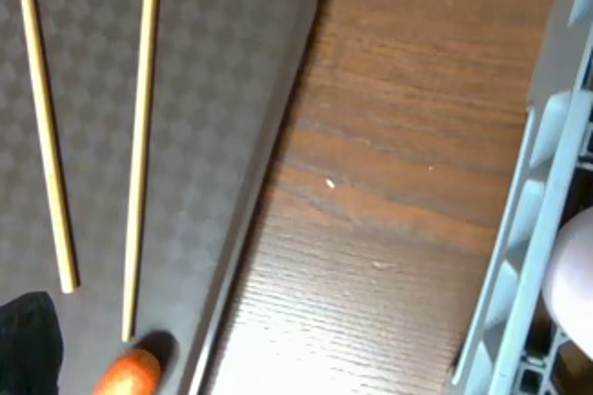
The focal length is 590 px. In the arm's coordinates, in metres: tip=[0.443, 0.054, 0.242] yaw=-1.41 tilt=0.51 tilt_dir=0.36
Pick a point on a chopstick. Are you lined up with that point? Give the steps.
Chopstick: pixel (48, 146)
Going straight down, the gripper lands at: (422, 220)
Offset right in the picture ≈ -0.234 m
Offset up in the picture ≈ 0.042 m
Picture right, in the arm's axes = (cos(yaw), sin(yaw)) = (cos(-1.41), sin(-1.41)) = (0.160, -0.987)
Picture up, in the arm's axes = (-sin(yaw), cos(yaw)) = (0.987, 0.160)
Move = offset right × picture right + offset up × picture up = -0.234 × (0.160, -0.987) + 0.042 × (0.987, 0.160) = (0.004, 0.238) m
Goal = tip + move = (0.443, 0.054) + (0.004, 0.238) = (0.447, 0.292) m
Length of the move = √(0.004² + 0.238²) = 0.238 m
Lined up (within 0.02 m)? 0.238 ≥ 0.02, so no
